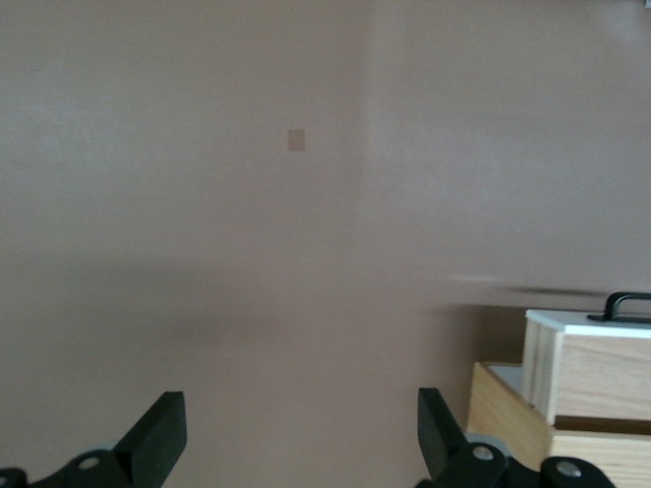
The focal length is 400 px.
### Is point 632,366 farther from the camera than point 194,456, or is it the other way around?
Point 194,456.

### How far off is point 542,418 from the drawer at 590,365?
Around 10.2 centimeters.

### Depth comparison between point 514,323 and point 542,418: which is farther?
Point 514,323.

